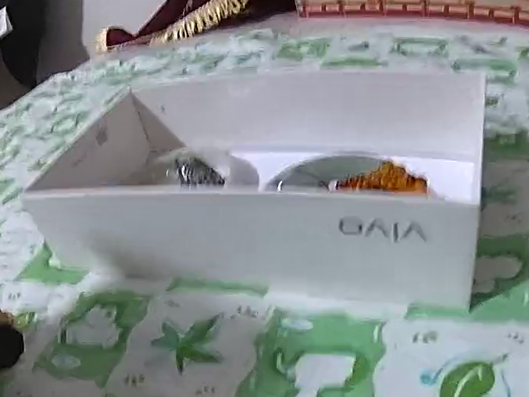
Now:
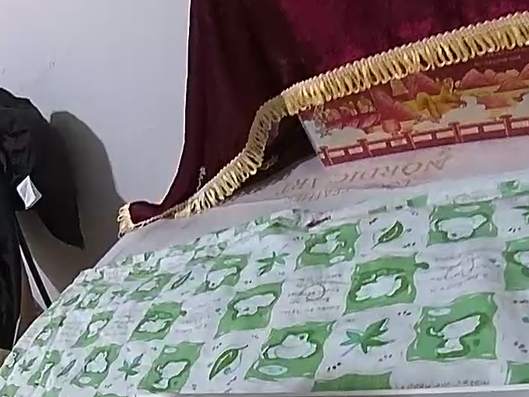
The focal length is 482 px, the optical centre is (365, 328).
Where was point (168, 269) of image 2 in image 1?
[141, 69]
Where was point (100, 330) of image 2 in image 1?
[69, 106]
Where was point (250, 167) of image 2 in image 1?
[234, 5]
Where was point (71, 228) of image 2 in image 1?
[28, 69]
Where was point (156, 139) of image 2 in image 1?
out of view
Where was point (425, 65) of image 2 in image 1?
out of view
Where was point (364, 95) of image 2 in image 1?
out of view
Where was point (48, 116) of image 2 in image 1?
out of view
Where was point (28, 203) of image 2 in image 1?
out of view
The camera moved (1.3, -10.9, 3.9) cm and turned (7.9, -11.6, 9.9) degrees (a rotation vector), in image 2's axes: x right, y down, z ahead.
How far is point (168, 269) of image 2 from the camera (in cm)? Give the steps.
Match in image 1: (141, 69)
Lens distortion: too large to triangulate
Depth by eye ≈ 41.8 cm
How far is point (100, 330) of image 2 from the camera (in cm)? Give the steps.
Match in image 1: (69, 106)
Lens distortion: too large to triangulate
Depth by eye ≈ 38.1 cm
